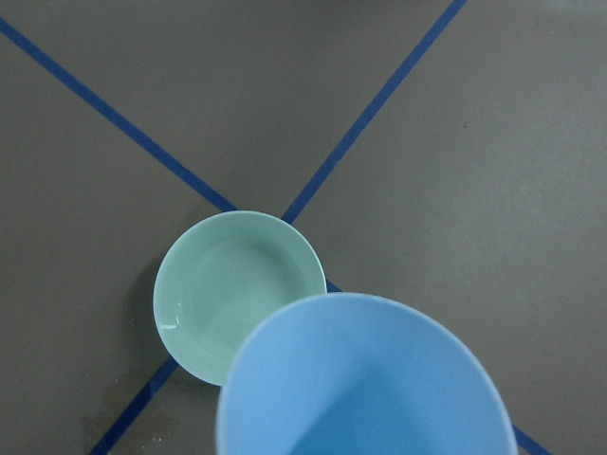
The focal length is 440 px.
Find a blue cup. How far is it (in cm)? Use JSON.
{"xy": [342, 373], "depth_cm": 15.9}
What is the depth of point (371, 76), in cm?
39.2
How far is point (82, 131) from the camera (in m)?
0.368
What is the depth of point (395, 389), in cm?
15.8
